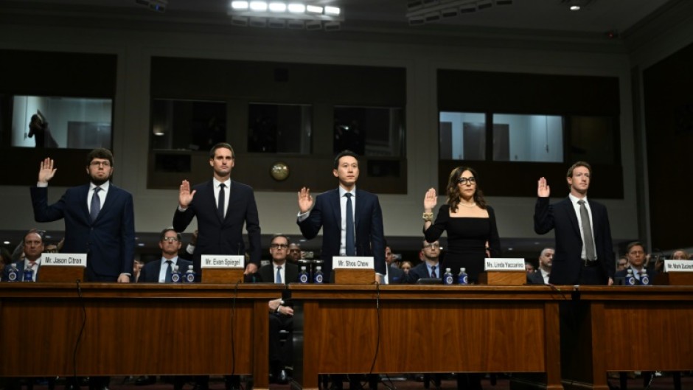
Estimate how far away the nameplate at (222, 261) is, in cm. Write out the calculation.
Edge pixels: (200, 261), (244, 262)
Physical size ≈ 23.6 cm
Size in pixels = √((244 - 200)² + (262 - 261)²) = 44 px
Focal length ≈ 750 px
Distance = focal length × physical size / size in pixels = 750 × 23.6 / 44 = 402.3 cm
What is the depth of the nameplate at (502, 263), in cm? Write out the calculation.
Edge pixels: (484, 264), (525, 264)
Physical size ≈ 23.2 cm
Size in pixels = 525 - 484 = 41 px
Distance = focal length × physical size / size in pixels = 750 × 23.2 / 41 = 424.4 cm
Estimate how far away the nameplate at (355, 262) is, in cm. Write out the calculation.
Edge pixels: (331, 262), (374, 262)
Physical size ≈ 22.9 cm
Size in pixels = 374 - 331 = 43 px
Distance = focal length × physical size / size in pixels = 750 × 22.9 / 43 = 399.4 cm
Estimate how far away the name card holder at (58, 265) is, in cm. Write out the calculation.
Edge pixels: (38, 267), (85, 268)
Physical size ≈ 24.8 cm
Size in pixels = √((85 - 38)² + (268 - 267)²) = 47 px
Distance = focal length × physical size / size in pixels = 750 × 24.8 / 47 = 395.7 cm
